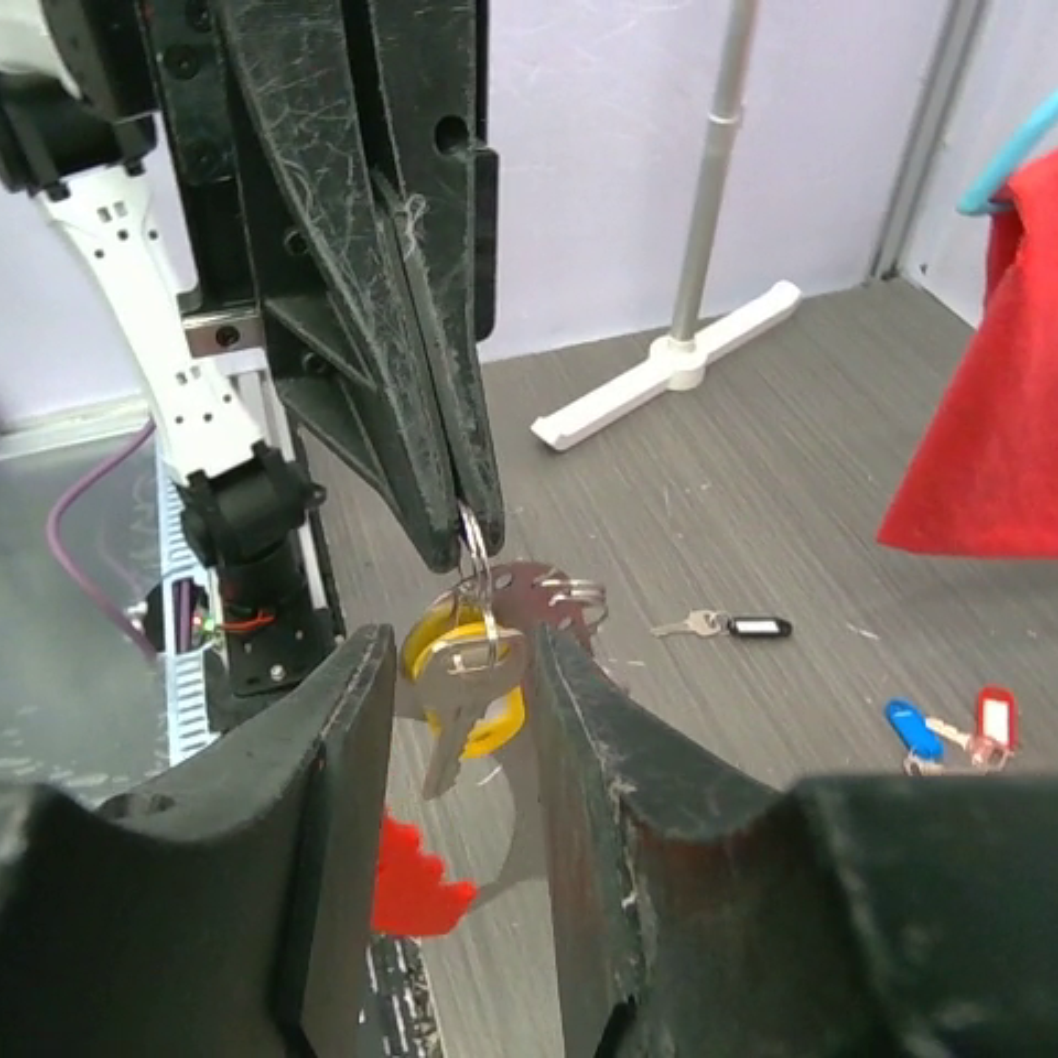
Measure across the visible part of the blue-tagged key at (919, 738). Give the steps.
Actual span ≈ 4.5 cm
Edge pixels: (892, 702), (935, 760)
Span in pixels = sqrt((935 - 892)^2 + (760 - 702)^2) = 72 px
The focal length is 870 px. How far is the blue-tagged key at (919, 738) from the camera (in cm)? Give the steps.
Depth = focal length * actual span / span in pixels = 870 * 4.5 / 72 = 54.4 cm
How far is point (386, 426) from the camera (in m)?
0.172
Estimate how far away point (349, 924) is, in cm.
9.4
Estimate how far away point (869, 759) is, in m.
0.573
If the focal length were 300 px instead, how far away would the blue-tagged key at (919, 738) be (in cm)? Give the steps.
Depth = focal length * actual span / span in pixels = 300 * 4.5 / 72 = 18.8 cm
